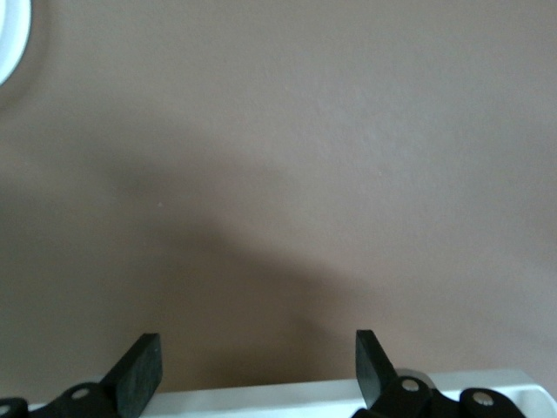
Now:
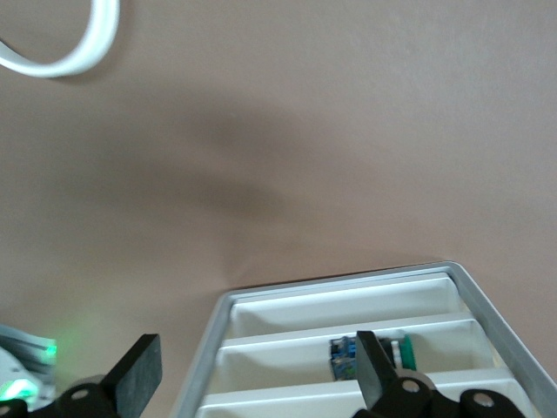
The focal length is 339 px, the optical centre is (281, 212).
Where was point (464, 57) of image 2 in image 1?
[434, 191]
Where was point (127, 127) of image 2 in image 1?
[4, 194]
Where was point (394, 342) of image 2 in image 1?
out of view
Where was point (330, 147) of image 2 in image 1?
[274, 264]
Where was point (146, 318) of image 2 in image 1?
out of view
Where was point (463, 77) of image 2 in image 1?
[431, 212]
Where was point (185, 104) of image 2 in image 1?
[96, 181]
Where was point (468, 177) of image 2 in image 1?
[425, 319]
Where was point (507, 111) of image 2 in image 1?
[471, 255]
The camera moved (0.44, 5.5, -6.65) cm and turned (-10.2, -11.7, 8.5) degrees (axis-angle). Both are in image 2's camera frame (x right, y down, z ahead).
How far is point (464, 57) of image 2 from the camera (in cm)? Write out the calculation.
Same point in image 1: (434, 191)
Lens distortion: small
Without the rotation = (434, 191) rotated by (10.2, 11.7, -8.5) degrees = (524, 90)
Disparity in x = 524 - 464 = 60 px
Pixels from centre = 524 - 281 = 243 px
Depth = (focal length * move right - pixels from centre * move ahead) / disparity = (339 * 0.44 - 243 * (-6.65)) / 60 = (149.16 - (-1615.95)) / 60 = 1765.11 / 60 = 29.4 cm
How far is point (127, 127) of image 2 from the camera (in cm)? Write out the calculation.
Same point in image 1: (4, 194)
Lens distortion: small
Without the rotation = (4, 194) rotated by (10.2, 11.7, -8.5) degrees = (97, 171)
Disparity in y = 171 - 127 = 44 px
Pixels from centre = 171 - 212 = -41 px
Depth = (focal length * move down - pixels from centre * move ahead) / disparity = (339 * 5.5 - (-41) * (-6.65)) / 44 = (1864.5 - 272.65) / 44 = 1591.85 / 44 = 36.2 cm
